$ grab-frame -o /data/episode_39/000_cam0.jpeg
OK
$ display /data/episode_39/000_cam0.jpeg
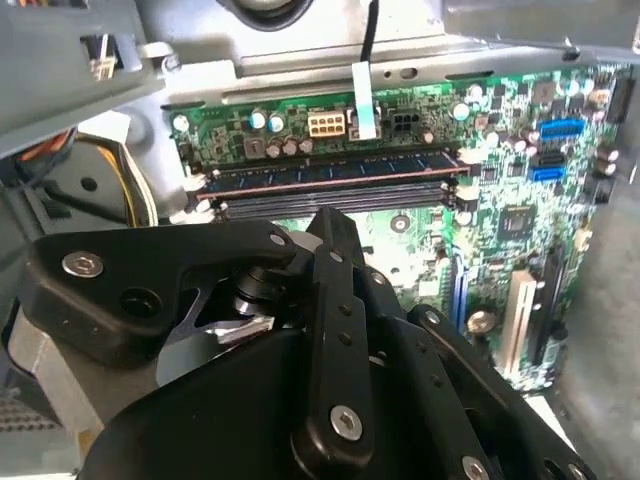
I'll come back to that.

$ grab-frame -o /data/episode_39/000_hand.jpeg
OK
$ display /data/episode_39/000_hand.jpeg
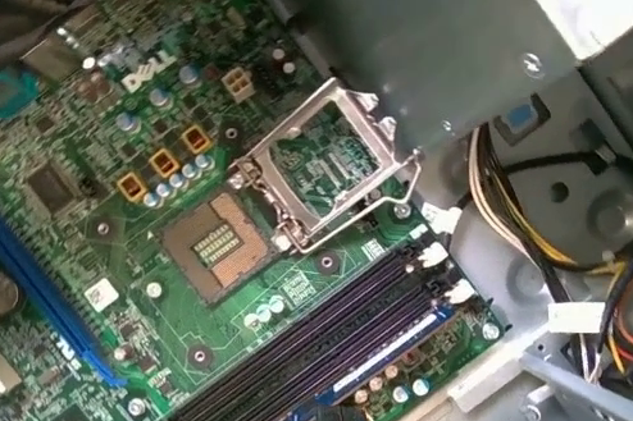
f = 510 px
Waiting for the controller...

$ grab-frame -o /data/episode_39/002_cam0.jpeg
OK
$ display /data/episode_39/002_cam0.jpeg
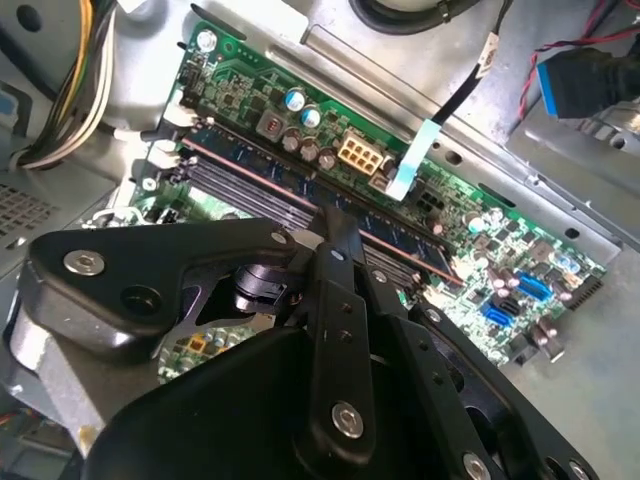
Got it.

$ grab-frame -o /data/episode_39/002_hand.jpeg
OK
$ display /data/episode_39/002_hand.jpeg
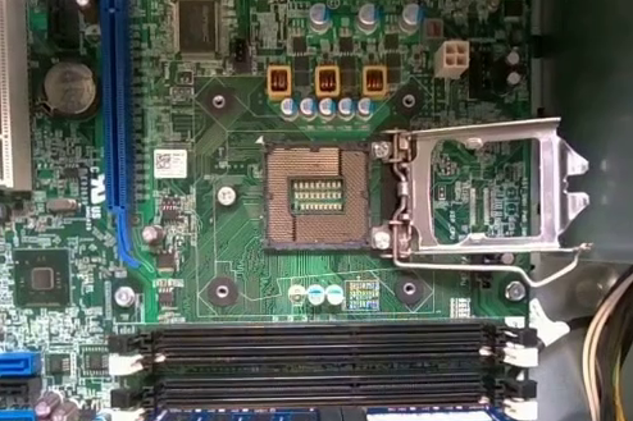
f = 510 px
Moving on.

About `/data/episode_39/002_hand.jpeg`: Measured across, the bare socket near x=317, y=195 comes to 4.0cm.
